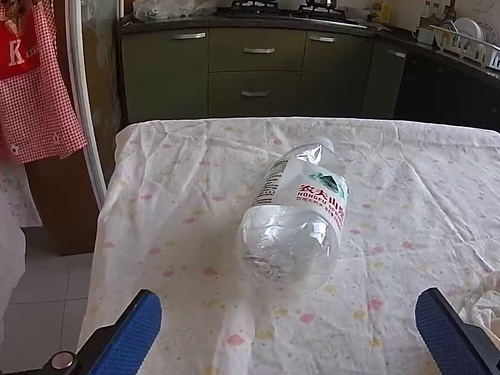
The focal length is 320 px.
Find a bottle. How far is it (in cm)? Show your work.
Position in the image: (288, 236)
Opposite edges: (251, 205), (343, 222)
Size in pixels = sqrt((343 - 251)^2 + (222 - 205)^2) = 94 px
Physical size: about 6.0 cm
Distance = focal length * physical size / size in pixels = 320 * 6.0 / 94 = 20.4 cm
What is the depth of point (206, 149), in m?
0.334
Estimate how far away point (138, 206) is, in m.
0.263
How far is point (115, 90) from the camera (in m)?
1.177
